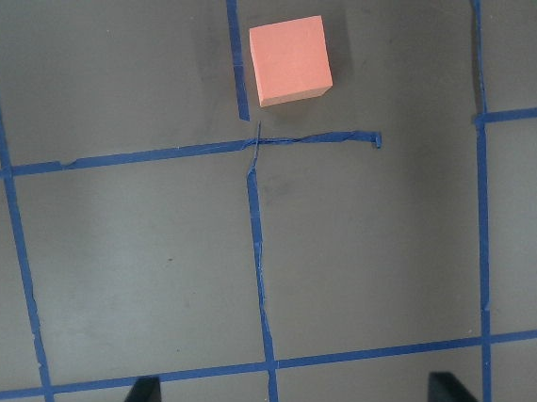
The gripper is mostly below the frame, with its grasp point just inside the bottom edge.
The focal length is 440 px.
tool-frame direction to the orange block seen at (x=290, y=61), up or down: up
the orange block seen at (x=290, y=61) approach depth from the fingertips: 8.9 inches
